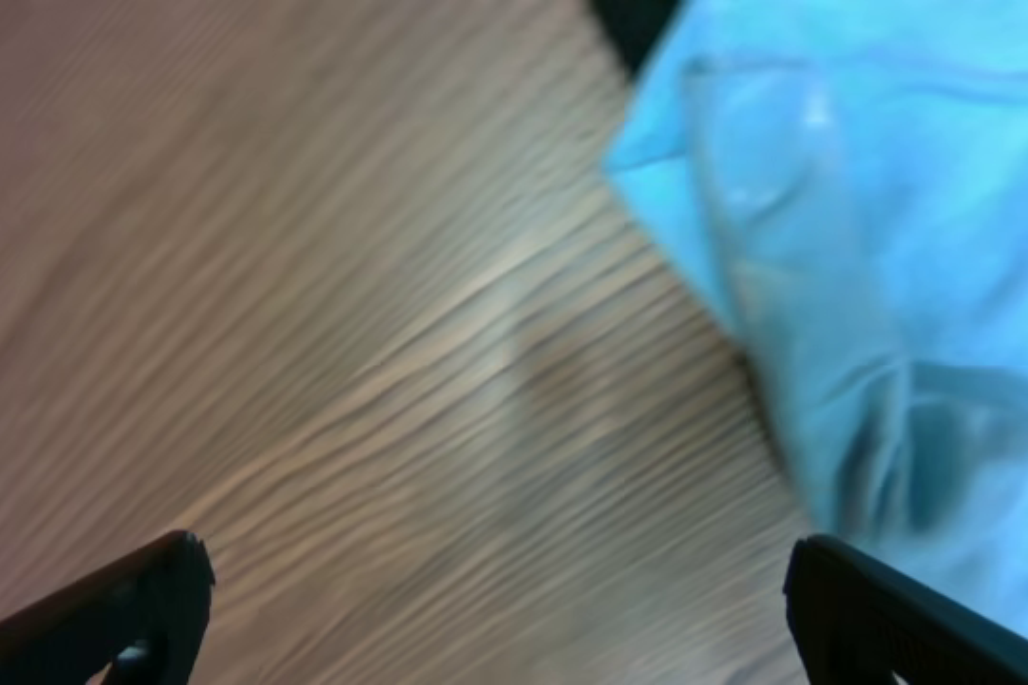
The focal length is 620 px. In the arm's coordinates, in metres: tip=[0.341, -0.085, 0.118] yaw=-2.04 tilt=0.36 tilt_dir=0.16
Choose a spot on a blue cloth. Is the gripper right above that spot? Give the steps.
Blue cloth: pixel (859, 160)
Spot straight below the gripper: (574, 391)
Offset right in the image ≈ 0.080 m
Offset up in the image ≈ 0.075 m
Image right, in the arm's axes = (cos(yaw), sin(yaw)) = (cos(-2.04), sin(-2.04)) = (-0.452, -0.892)
Image up, in the arm's axes = (-sin(yaw), cos(yaw)) = (0.892, -0.452)
Move = offset right · image right + offset up · image up = 0.080 · (-0.452, -0.892) + 0.075 · (0.892, -0.452) = (0.031, -0.105) m
Goal = tip + move = (0.341, -0.085) + (0.031, -0.105) = (0.372, -0.190) m
Distance to move = √(0.031² + (-0.105)²) = 0.109 m
Lined up (within 0.02 m)? 0.109 ≥ 0.02, so no
